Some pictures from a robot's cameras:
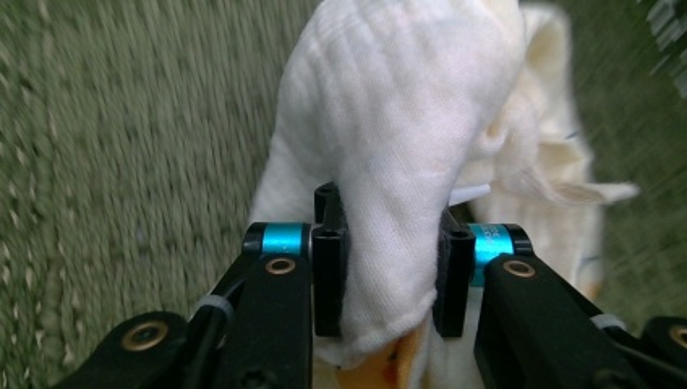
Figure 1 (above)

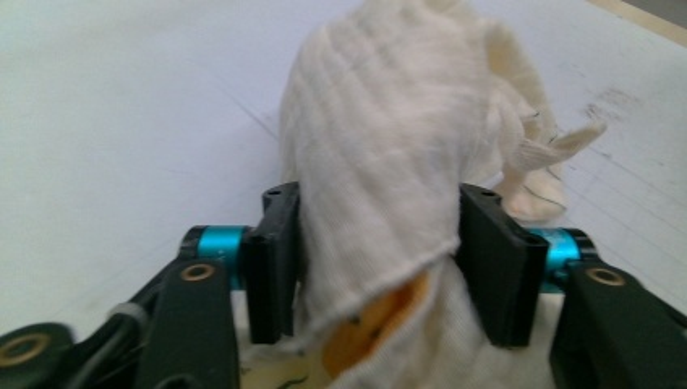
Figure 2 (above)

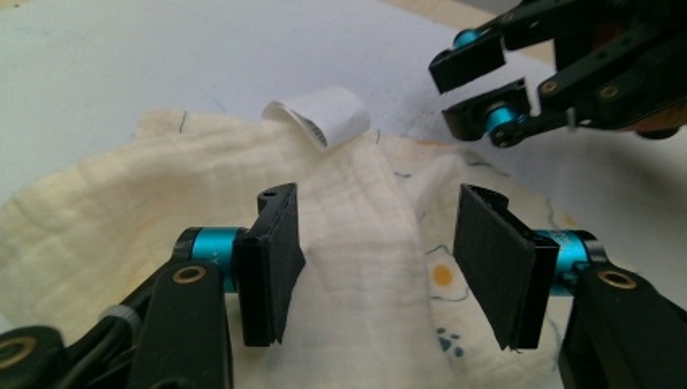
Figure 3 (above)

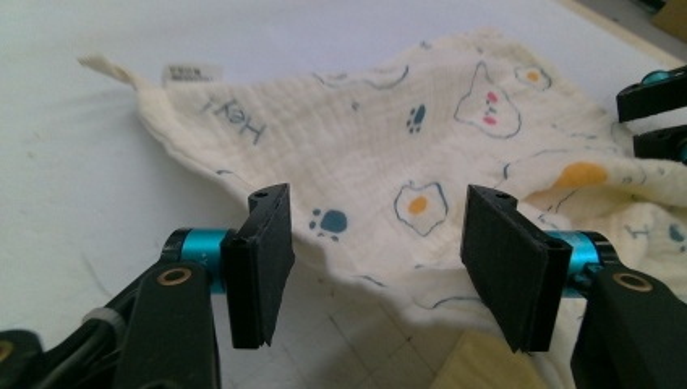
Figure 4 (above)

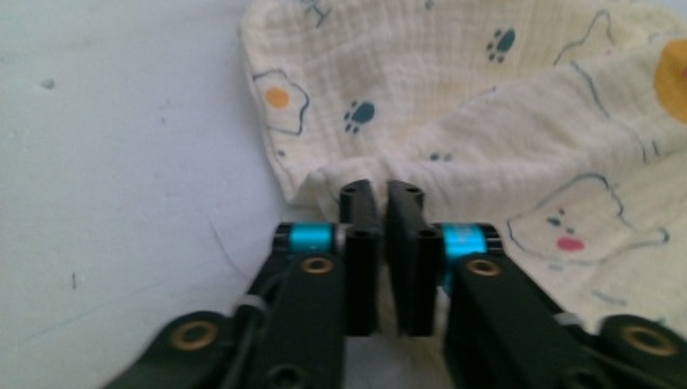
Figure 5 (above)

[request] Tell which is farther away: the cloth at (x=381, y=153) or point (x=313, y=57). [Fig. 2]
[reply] Point (x=313, y=57).
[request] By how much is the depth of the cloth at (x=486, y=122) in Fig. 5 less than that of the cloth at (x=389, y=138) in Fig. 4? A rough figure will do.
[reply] 0.05 m.
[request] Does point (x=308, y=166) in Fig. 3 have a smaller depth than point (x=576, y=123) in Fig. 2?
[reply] Yes.
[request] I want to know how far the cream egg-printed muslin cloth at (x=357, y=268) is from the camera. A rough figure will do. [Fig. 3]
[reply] 0.14 m.
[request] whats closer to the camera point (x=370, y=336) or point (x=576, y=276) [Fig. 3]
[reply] Point (x=576, y=276).
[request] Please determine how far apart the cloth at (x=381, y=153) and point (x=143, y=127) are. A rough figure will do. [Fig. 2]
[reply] 0.13 m.
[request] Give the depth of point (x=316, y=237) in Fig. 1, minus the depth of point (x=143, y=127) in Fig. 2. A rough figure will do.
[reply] -0.08 m.
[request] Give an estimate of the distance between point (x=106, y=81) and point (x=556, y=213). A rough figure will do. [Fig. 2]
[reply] 0.23 m.
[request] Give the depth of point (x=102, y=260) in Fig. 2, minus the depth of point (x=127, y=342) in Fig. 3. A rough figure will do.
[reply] 0.06 m.
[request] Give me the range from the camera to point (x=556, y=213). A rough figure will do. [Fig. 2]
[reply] 0.17 m.
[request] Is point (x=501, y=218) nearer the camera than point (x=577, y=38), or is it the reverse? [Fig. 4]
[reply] Point (x=501, y=218).
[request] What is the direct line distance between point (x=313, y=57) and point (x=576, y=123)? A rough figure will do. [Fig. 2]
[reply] 0.17 m.
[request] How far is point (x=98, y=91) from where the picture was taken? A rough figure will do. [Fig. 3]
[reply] 0.21 m.
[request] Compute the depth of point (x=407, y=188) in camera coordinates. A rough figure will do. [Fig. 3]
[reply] 0.17 m.
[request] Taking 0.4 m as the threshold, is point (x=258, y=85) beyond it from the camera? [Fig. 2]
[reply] No.
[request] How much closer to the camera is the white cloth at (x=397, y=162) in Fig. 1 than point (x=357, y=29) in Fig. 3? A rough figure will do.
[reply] 0.20 m.
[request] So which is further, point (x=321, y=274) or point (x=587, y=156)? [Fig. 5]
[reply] Point (x=587, y=156).
